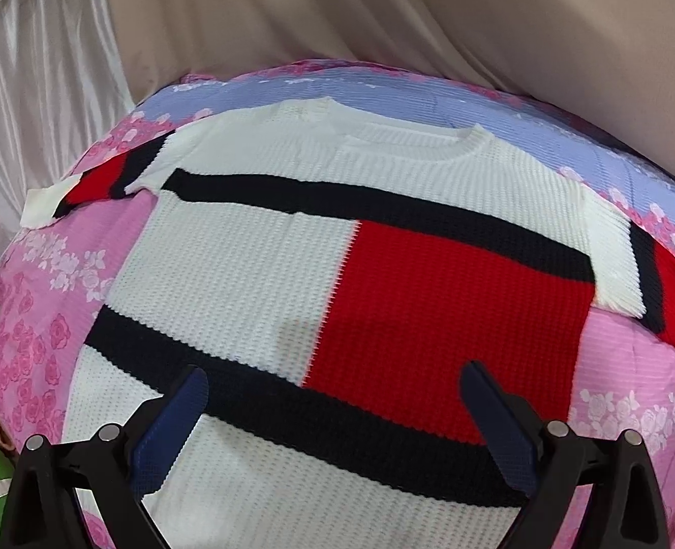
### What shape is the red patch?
Roughly a rectangle

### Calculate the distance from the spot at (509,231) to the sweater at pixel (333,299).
183 millimetres.

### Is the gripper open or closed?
The gripper is open, with its two fingers wide apart.

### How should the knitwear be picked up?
Grip a thick fold of the fabric gently and lift slowly so the knit doesn't snag or stretch.

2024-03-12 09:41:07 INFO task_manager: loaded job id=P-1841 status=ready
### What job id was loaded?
The loaded job id was P-1841.

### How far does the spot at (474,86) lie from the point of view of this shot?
482 millimetres.

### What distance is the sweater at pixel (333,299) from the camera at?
247 millimetres.

